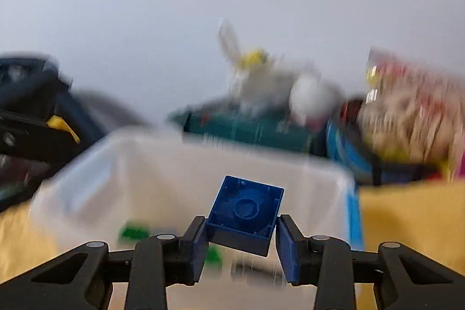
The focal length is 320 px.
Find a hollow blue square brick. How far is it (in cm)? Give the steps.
Location: (242, 217)
Edges: (234, 248), (252, 182)
Span in the image = sqrt((252 - 234)**2 + (248 - 182)**2) = 68 px
Actual span ~ 3.0 cm
Distance from the camera = focal length * actual span / span in the image = 320 * 3.0 / 68 = 14.1 cm
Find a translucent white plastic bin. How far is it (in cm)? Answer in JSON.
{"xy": [160, 181], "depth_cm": 36.4}
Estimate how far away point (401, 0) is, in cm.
53.0
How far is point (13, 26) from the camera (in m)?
1.20
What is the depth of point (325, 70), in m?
0.66
